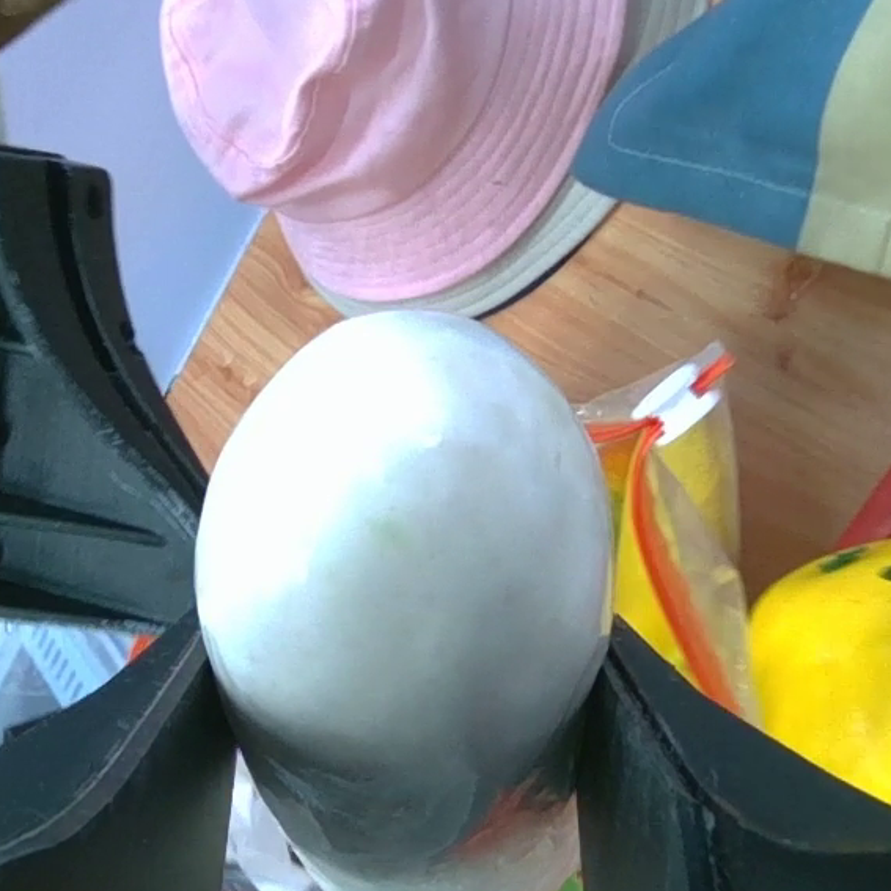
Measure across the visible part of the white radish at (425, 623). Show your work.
Actual span ≈ 4.6 cm
Opposite edges: (200, 623), (610, 623)
Span in the image = 610 − 200 = 410 px
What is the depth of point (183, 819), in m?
0.110
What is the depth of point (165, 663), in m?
0.122
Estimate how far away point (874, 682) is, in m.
0.253
